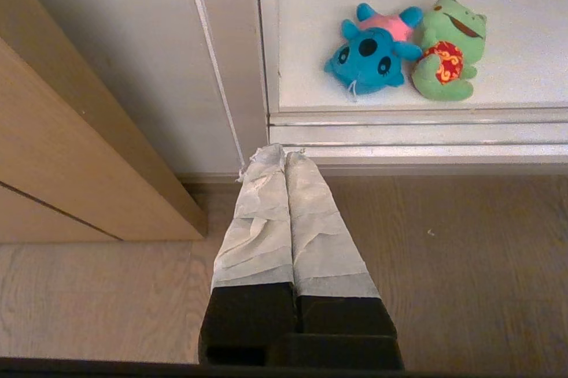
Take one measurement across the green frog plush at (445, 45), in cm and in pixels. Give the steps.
Real size ≈ 12.3 cm
Edges: (419, 42), (483, 51)
Size in the image = √((483 − 419)² + (51 − 42)²) = 65 px
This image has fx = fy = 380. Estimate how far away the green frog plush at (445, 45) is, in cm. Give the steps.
Distance from the camera = focal length × real size / size in the image = 380 × 12.3 / 65 = 71.9 cm
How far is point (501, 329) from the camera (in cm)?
64.5
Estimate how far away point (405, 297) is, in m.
0.677
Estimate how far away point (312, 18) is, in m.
0.811
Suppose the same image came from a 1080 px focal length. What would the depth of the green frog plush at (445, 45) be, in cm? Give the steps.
Distance from the camera = focal length × real size / size in the image = 1080 × 12.3 / 65 = 204.4 cm
